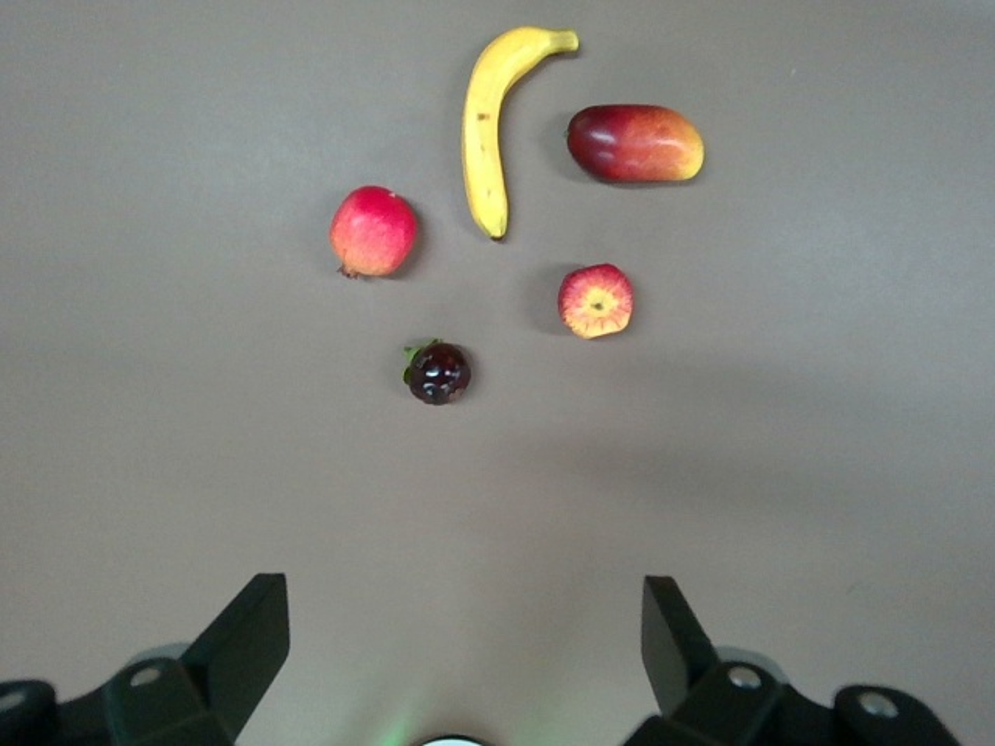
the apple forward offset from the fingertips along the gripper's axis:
0.382 m
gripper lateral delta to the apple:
right: 0.091 m
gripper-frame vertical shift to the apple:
up: 0.099 m
